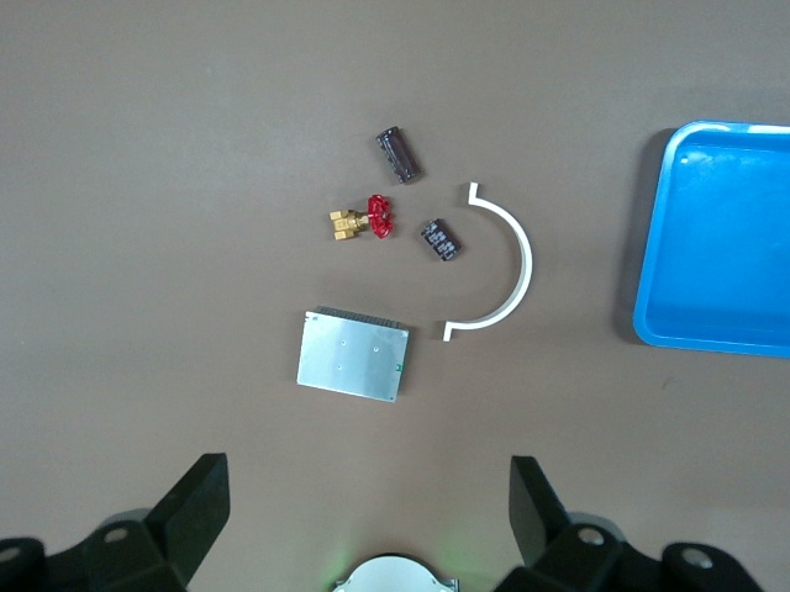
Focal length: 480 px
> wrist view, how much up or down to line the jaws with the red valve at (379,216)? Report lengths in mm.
Up: 126 millimetres
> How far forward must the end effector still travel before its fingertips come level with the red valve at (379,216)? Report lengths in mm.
Roughly 409 millimetres
